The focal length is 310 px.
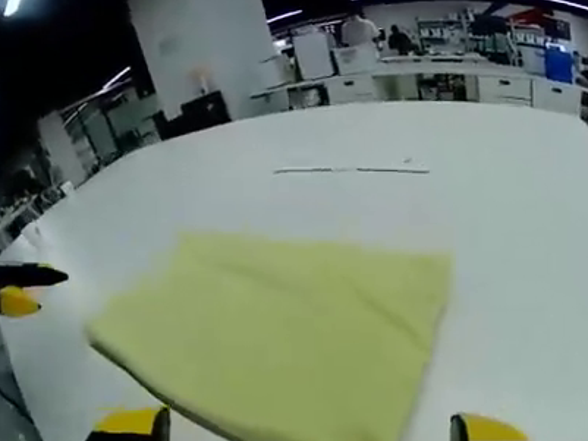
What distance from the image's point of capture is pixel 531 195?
0.333 meters

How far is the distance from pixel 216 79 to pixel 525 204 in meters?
2.884

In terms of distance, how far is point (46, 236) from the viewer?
0.857 meters

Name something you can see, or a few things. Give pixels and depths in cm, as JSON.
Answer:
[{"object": "white pillar", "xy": [201, 34], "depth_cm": 250.4}]

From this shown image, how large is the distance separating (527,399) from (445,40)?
626.5 centimetres

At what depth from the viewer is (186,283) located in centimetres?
34.6

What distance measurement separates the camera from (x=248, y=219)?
450mm

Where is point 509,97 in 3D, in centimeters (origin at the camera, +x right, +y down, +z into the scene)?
(147.3, -94.4, 167.6)

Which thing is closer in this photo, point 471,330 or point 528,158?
point 471,330

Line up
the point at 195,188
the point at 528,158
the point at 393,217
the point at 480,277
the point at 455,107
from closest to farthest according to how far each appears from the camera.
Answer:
the point at 480,277 → the point at 393,217 → the point at 528,158 → the point at 195,188 → the point at 455,107

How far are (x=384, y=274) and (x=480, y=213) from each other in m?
0.161

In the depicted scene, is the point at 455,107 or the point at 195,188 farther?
the point at 455,107

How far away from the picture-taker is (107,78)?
4777 mm

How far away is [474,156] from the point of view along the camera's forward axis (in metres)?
0.471

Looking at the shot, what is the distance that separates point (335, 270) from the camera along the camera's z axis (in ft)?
0.974

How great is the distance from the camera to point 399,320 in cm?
22.3

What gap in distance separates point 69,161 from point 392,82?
5.749m

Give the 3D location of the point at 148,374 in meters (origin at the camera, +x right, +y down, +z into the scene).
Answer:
(-0.138, 0.137, 0.240)
